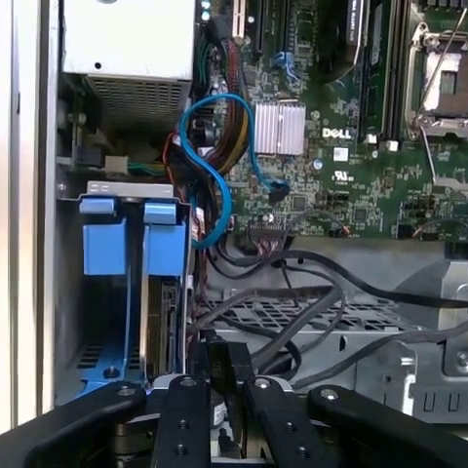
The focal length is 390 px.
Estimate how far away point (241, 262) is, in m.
0.338
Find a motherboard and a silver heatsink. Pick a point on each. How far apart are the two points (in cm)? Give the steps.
Motherboard: at (396, 156), depth: about 34.4 cm
Silver heatsink: at (279, 121), depth: about 32.7 cm
Difference in the image plane: about 11.3 cm
Depth difference = 34.4 - 32.7 = 1.7 cm
Straight-line distance = sqrt(difference in the image plane^2 + depth difference^2) = sqrt(11.3^2 + 1.7^2) = 11.4 cm
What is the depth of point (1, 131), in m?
0.339
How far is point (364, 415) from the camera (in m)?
0.096
